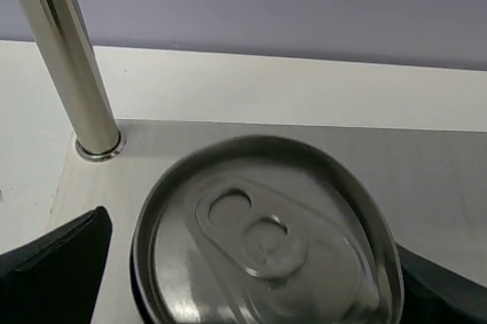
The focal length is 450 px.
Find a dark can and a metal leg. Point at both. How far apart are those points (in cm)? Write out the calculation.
Dark can: pixel (265, 263), depth ≈ 8.4 cm
Metal leg: pixel (48, 20), depth ≈ 19.4 cm
Offset across the image ≈ 12.1 cm
Depth offset = 19.4 − 8.4 = 11.0 cm
Total distance = √(offset across the image² + depth offset²) = √(12.1² + 11.0²) = 16.4 cm
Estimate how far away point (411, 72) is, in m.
0.414
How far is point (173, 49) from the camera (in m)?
0.426
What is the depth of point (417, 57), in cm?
42.0
